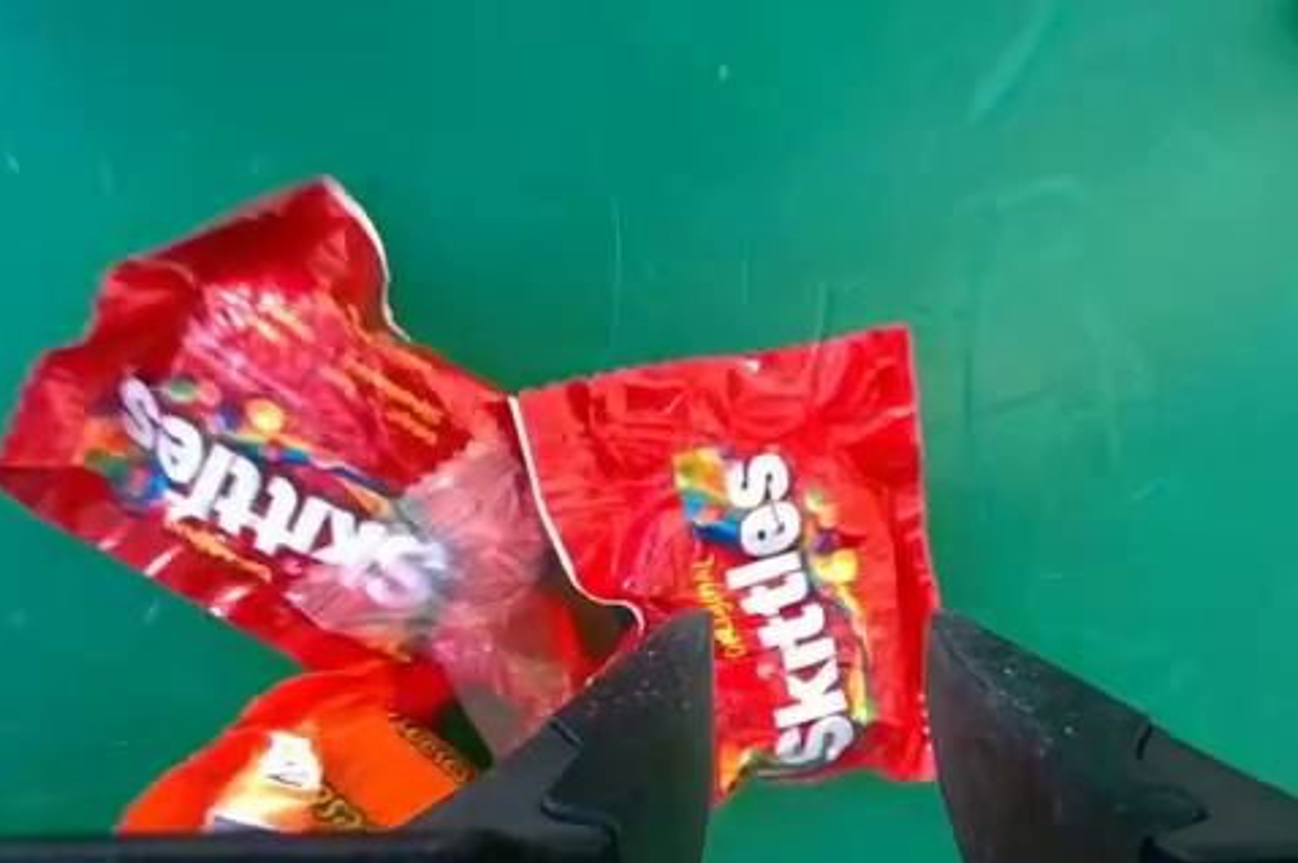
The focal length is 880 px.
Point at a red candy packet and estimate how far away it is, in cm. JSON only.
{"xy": [726, 465], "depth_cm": 14.1}
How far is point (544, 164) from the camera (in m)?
0.154
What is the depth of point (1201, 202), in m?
0.173
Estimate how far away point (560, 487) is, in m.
0.141
